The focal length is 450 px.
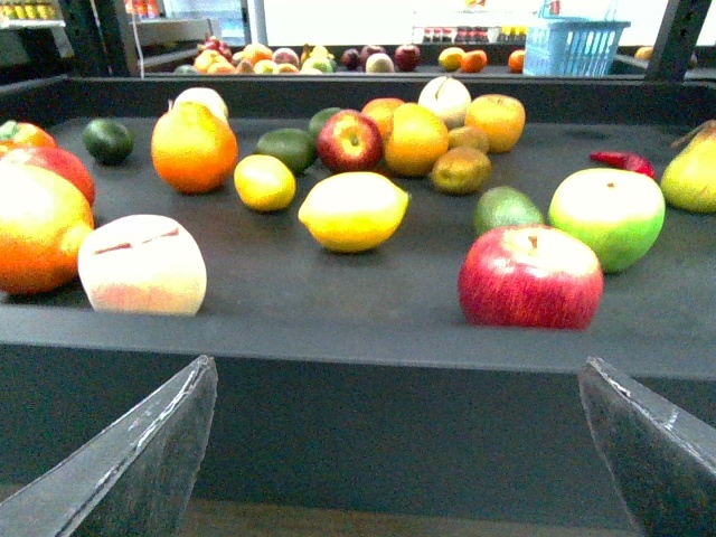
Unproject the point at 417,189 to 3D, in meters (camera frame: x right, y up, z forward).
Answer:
(0.070, 0.099, 0.524)

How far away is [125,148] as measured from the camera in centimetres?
60.0

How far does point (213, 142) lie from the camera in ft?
1.600

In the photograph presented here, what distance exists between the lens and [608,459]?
89mm

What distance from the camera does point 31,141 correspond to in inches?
19.45

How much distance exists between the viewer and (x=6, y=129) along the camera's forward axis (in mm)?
499

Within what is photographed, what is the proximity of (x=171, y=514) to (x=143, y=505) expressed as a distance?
11mm

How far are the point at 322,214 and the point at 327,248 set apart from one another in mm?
42

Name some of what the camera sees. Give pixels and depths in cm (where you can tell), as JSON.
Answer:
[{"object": "small yellow fruit", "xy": [265, 182], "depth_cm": 43.9}, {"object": "black shelf tray", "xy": [336, 324]}, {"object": "green apple", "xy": [608, 216], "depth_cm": 32.4}, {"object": "red apple", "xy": [530, 278], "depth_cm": 23.3}, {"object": "lemon", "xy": [354, 212], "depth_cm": 36.0}, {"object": "orange", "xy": [194, 145], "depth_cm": 47.6}]

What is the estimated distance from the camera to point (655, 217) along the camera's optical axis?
32.5 centimetres

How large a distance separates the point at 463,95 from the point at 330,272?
449 mm

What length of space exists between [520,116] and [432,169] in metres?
0.199

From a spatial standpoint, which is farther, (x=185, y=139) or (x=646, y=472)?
(x=185, y=139)

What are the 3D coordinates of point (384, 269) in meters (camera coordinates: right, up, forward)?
(0.021, 0.004, 0.366)

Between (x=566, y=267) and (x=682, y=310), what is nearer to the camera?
(x=566, y=267)

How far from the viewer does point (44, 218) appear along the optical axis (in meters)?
0.295

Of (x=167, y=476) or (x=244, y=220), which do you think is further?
(x=244, y=220)

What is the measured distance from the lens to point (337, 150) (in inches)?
20.50
